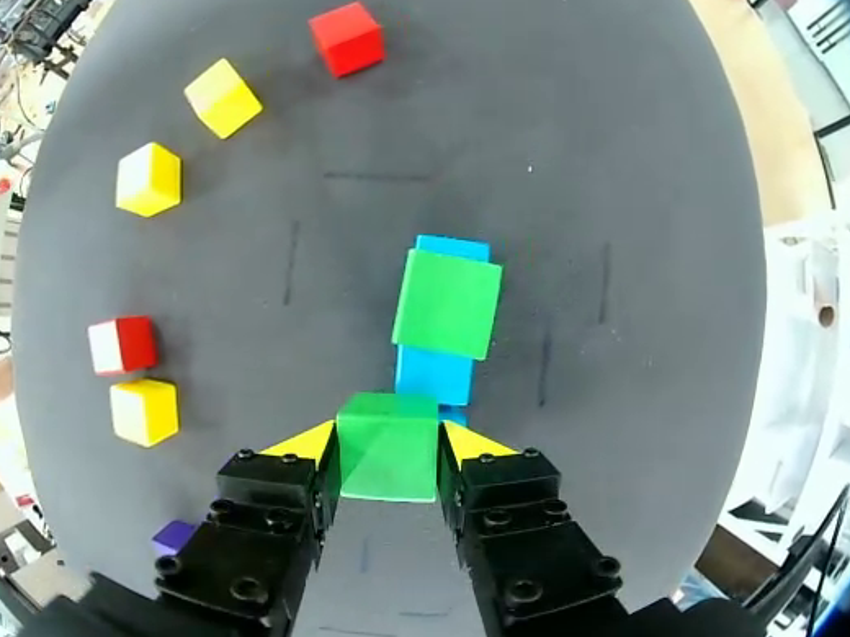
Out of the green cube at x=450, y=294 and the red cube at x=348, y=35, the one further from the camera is the red cube.
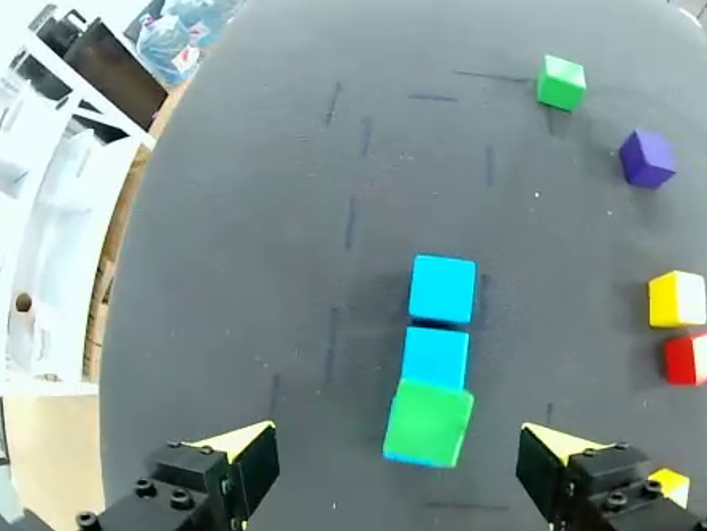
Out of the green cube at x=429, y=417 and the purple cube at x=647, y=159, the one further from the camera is the purple cube.
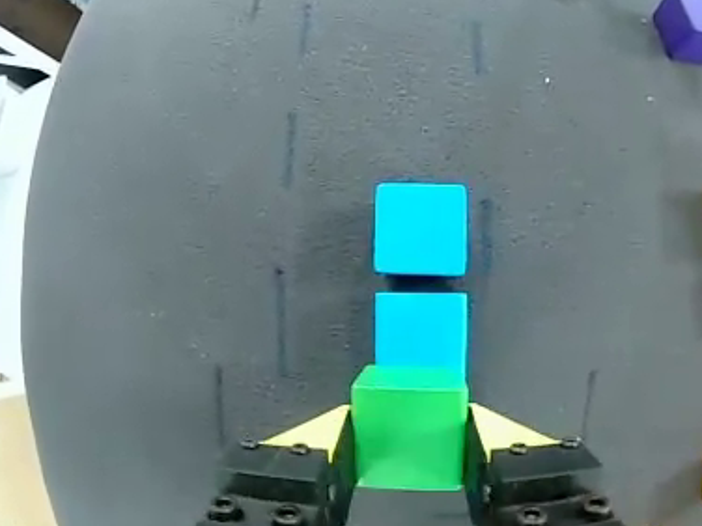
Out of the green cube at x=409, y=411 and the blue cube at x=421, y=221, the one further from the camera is the blue cube.
